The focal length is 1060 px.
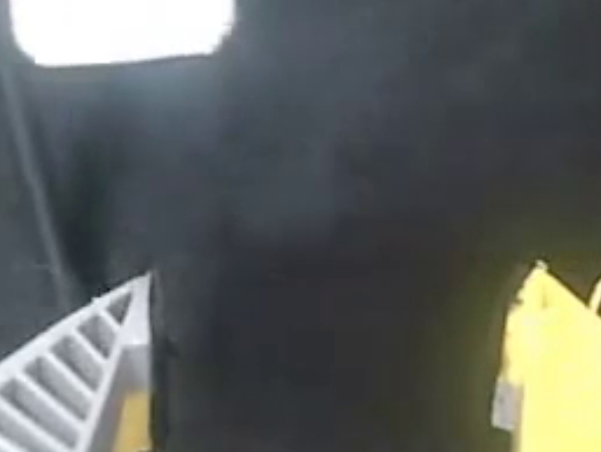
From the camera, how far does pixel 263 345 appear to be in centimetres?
13.7

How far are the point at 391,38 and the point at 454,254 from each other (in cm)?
2.8

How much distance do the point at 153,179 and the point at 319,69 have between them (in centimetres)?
2.5

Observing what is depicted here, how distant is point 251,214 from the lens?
0.13 meters

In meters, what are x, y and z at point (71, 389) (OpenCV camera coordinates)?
(-0.023, 0.016, 0.107)

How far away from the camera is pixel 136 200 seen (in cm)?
13.4

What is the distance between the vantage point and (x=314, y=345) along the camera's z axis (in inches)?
5.41

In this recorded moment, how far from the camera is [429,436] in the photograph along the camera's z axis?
14.0 centimetres

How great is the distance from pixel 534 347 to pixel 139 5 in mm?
54

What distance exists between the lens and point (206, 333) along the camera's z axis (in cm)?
13.7

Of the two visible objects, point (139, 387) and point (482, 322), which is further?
point (482, 322)

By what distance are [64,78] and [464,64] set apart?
0.163ft

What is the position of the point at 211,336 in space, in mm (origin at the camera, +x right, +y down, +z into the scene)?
(-11, 14, 137)

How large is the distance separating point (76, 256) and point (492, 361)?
0.06 meters

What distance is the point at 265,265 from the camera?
0.444ft

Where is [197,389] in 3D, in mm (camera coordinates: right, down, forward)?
(-13, 21, 138)

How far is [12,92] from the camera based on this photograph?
130 millimetres

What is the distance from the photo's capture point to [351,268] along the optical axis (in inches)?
5.34
